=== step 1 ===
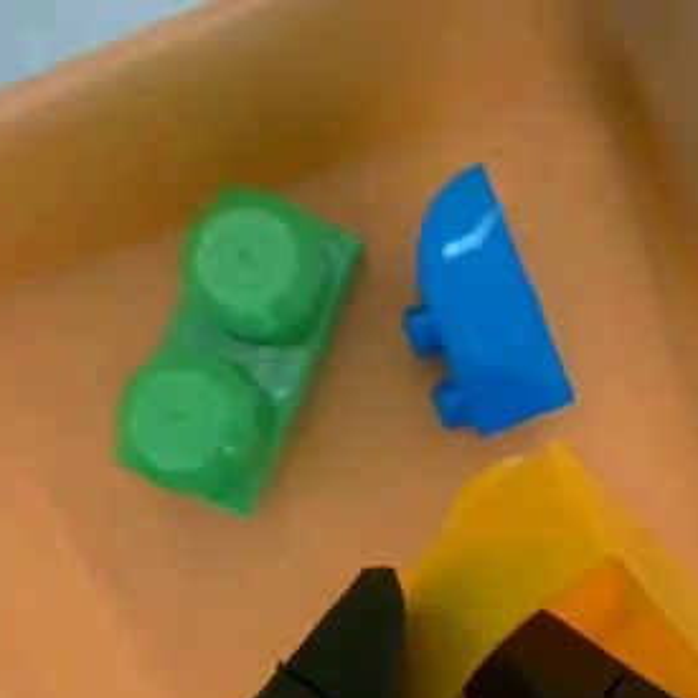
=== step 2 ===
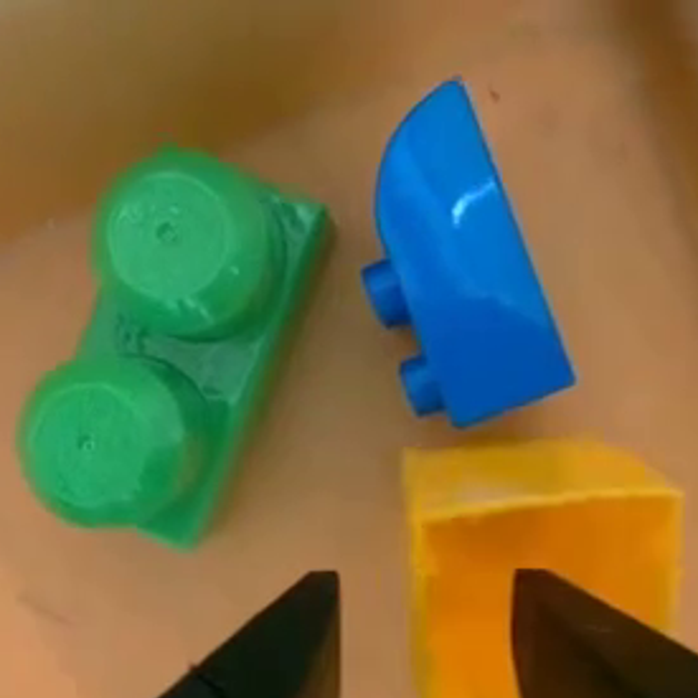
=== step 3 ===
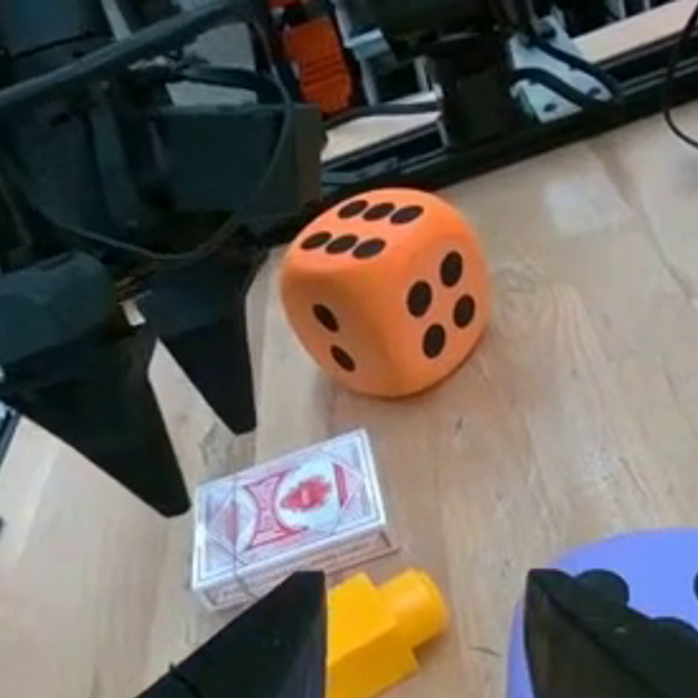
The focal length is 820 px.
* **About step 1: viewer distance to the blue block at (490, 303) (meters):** 0.155
